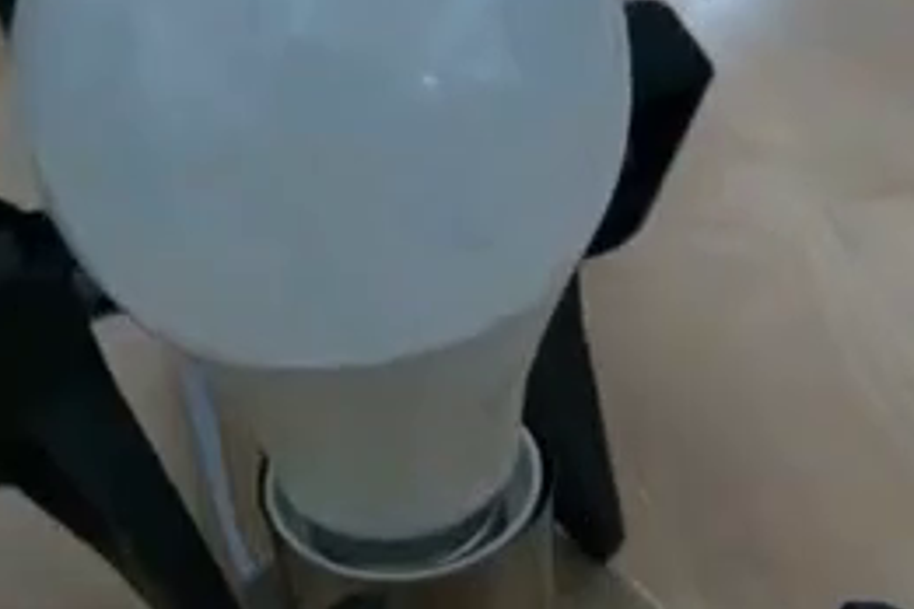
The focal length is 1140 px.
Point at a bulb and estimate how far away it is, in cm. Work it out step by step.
Position in the image: (320, 22)
Opposite edges: (40, 175), (614, 175)
Size in the image = 614 - 40 = 574 px
Actual size ≈ 5.3 cm
Distance from the camera = focal length * actual size / size in the image = 1140 * 5.3 / 574 = 10.5 cm
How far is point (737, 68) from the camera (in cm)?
40.6
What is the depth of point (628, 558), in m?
0.245
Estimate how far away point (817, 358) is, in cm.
29.2
